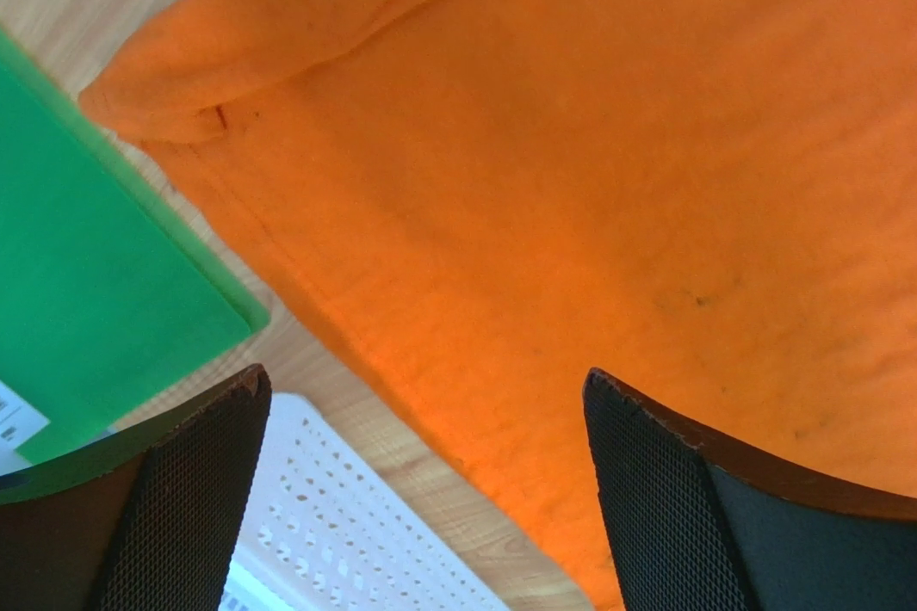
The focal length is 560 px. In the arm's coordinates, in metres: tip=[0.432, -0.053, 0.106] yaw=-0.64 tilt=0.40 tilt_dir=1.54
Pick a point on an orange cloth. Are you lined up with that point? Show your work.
Orange cloth: pixel (543, 186)
Going straight down, the gripper lands at: (480, 238)
Error right in the picture ≈ 0.023 m
Error up in the picture ≈ 0.023 m
Picture right, in the arm's axes = (cos(yaw), sin(yaw)) = (cos(-0.64), sin(-0.64)) = (0.802, -0.597)
Picture up, in the arm's axes = (-sin(yaw), cos(yaw)) = (0.597, 0.802)
Move = error right × picture right + error up × picture up = 0.023 × (0.802, -0.597) + 0.023 × (0.597, 0.802) = (0.032, 0.005) m
New position = tip + move = (0.432, -0.053) + (0.032, 0.005) = (0.464, -0.048) m
Length of the move = √(0.032² + 0.005²) = 0.032 m
Lined up (within 0.02 m)? 0.032 ≥ 0.02, so no
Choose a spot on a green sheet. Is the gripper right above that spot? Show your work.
Green sheet: pixel (42, 269)
Going straight down, the gripper lands at: (480, 238)
Error right in the picture ≈ -0.228 m
Error up in the picture ≈ -0.042 m
Picture right, in the arm's axes = (cos(yaw), sin(yaw)) = (cos(-0.64), sin(-0.64)) = (0.802, -0.597)
Picture up, in the arm's axes = (-sin(yaw), cos(yaw)) = (0.597, 0.802)
Move = error right × picture right + error up × picture up = -0.228 × (0.802, -0.597) + (-0.042) × (0.597, 0.802) = (-0.208, 0.102) m
New position = tip + move = (0.432, -0.053) + (-0.208, 0.102) = (0.224, 0.049) m
Length of the move = √((-0.208)² + 0.102²) = 0.232 m
Lined up (within 0.02 m)? 0.232 ≥ 0.02, so no
